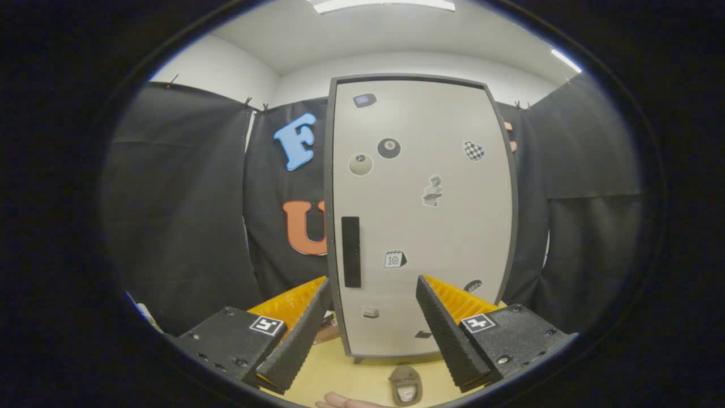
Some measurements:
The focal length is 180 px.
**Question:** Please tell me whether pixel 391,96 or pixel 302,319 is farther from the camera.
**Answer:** Pixel 391,96.

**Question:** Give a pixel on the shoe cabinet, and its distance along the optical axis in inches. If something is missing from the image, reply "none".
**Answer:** 422,215, 11.5 inches

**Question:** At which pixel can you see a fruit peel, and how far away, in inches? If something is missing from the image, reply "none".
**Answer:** none

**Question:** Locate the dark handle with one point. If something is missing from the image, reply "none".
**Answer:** 352,252

